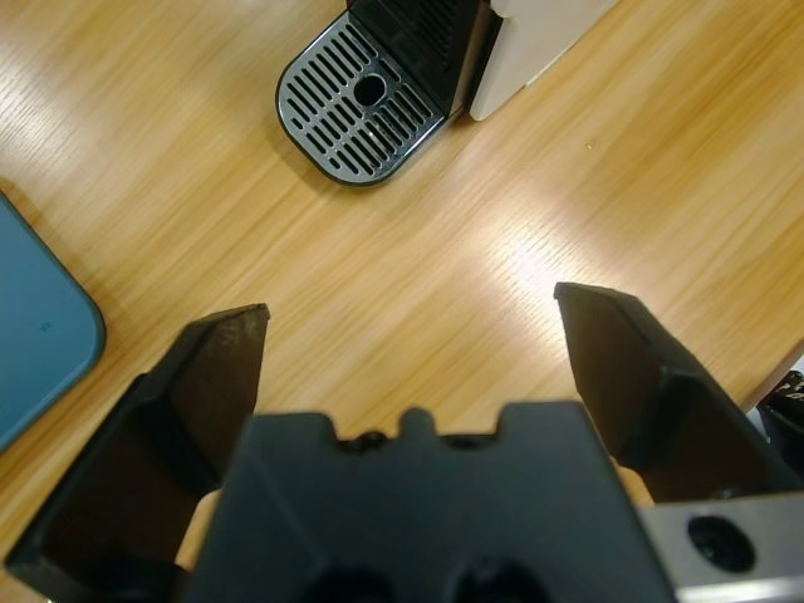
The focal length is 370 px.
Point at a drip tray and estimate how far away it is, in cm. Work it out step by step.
Pixel: (349, 106)
Opposite edges: (300, 54), (402, 161)
Apparent size = sqrt((402 - 300)^2 + (161 - 54)^2) = 148 px
Physical size ≈ 8.5 cm
Distance = focal length * physical size / apparent size = 370 * 8.5 / 148 = 21.2 cm
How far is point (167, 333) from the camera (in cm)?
24.5
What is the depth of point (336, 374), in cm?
25.3
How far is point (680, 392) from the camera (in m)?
0.07
